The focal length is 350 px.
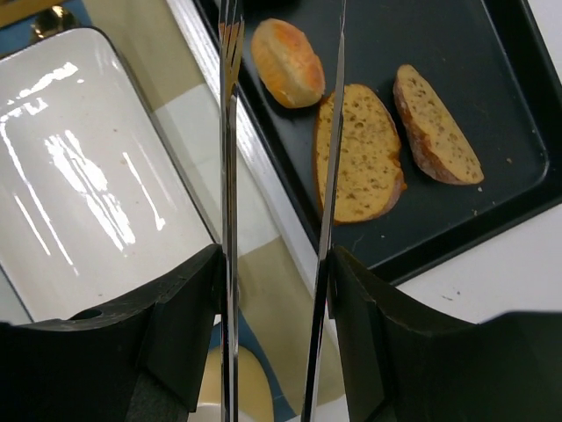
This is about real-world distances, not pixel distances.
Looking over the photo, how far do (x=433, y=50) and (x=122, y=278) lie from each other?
323 mm

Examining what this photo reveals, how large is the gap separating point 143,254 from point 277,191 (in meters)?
0.121

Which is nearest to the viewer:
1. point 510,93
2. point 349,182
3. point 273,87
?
point 273,87

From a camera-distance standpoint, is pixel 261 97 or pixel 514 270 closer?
pixel 261 97

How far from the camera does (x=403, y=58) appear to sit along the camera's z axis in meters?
0.290

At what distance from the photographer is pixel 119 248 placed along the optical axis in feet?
0.919

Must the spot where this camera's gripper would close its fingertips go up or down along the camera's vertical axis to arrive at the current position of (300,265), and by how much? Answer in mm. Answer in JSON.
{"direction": "down", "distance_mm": 30}

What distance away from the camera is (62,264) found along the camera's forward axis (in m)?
0.277

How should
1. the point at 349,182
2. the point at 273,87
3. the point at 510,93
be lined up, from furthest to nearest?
the point at 510,93
the point at 349,182
the point at 273,87

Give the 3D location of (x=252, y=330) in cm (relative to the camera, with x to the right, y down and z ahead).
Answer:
(-3.1, 10.4, 29.4)

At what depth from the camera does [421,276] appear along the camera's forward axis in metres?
0.306

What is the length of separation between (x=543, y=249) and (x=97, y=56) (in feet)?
1.341

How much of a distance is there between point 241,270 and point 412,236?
151 millimetres

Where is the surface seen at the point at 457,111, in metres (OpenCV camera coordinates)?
(0.146, -0.084, 0.296)

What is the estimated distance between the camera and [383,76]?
29.0cm

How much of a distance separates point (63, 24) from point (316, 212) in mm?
251

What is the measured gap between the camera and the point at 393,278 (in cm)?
28.6

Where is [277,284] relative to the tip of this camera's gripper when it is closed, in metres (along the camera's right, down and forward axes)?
(-0.003, 0.044, 0.140)

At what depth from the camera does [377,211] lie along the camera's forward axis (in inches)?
10.87

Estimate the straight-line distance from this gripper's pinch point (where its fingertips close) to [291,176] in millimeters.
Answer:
146

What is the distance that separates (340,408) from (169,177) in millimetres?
250

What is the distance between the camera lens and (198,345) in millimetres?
113

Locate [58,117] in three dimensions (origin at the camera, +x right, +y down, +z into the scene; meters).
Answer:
(-0.183, -0.072, 0.270)

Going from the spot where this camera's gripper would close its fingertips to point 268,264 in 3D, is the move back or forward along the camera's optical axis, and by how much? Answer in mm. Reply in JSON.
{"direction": "forward", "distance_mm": 138}

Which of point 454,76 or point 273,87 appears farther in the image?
point 454,76

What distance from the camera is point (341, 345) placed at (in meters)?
0.119

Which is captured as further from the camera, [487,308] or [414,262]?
[487,308]
